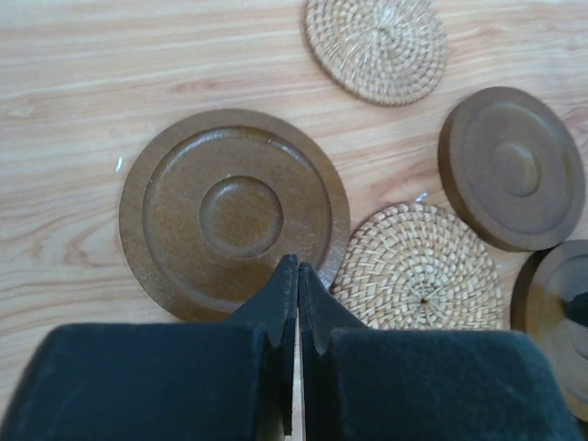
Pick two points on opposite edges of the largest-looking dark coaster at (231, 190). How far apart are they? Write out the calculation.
Actual size: about 10.9 cm
Edge pixels: (122, 244), (337, 176)
Apparent size = sqrt((337 - 122)^2 + (244 - 176)^2) = 225 px
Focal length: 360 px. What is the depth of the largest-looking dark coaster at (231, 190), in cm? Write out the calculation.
Distance from the camera = focal length * actual size / apparent size = 360 * 10.9 / 225 = 17.4 cm
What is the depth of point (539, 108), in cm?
24.3
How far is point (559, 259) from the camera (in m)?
0.221
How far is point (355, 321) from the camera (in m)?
0.086
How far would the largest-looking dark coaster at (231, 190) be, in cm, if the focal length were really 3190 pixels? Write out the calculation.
Distance from the camera = focal length * actual size / apparent size = 3190 * 10.9 / 225 = 154.5 cm
